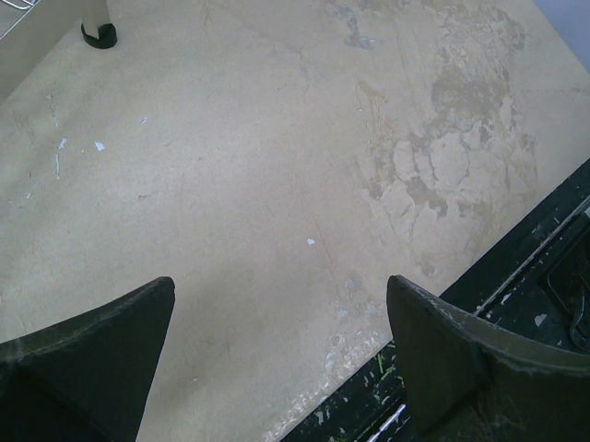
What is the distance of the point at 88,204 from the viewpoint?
0.759 feet

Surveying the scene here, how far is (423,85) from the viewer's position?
0.381 metres

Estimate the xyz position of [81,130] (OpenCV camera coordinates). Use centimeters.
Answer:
(-15.1, -6.5, 24.5)

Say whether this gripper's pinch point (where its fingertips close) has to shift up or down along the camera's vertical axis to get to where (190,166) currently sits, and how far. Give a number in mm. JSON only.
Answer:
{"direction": "up", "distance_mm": 68}

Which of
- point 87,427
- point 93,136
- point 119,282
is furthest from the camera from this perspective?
point 93,136

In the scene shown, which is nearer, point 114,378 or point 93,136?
point 114,378

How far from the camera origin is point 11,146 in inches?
8.93

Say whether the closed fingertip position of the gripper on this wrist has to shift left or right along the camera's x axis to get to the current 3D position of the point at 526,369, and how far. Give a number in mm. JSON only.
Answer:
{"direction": "right", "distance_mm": 46}

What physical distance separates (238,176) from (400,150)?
0.160m

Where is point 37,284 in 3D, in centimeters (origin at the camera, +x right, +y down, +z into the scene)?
(-15.4, 3.6, 20.9)

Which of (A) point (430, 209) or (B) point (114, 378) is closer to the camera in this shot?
(B) point (114, 378)

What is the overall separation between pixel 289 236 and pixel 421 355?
17.4 cm

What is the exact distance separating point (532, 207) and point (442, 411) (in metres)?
0.361

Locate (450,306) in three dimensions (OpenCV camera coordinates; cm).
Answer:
(4.5, 2.5, 10.7)

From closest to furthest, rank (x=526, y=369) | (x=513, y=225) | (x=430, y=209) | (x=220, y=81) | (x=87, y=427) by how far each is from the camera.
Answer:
(x=526, y=369) → (x=87, y=427) → (x=220, y=81) → (x=430, y=209) → (x=513, y=225)

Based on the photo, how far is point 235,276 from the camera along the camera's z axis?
0.250 m

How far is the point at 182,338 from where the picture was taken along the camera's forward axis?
0.742ft

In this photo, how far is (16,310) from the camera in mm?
201

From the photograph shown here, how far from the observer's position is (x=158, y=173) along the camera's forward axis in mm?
254

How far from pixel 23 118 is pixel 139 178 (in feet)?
0.270

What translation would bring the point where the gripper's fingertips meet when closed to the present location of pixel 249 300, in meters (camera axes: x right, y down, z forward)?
(-0.027, 0.028, 0.100)

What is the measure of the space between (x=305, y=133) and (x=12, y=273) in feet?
0.743

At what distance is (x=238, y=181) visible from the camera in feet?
0.896

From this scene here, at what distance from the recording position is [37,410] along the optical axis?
70mm

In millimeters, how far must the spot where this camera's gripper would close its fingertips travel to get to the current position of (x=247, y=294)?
107

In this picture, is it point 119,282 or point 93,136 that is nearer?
point 119,282

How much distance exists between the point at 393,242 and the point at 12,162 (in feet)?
0.912
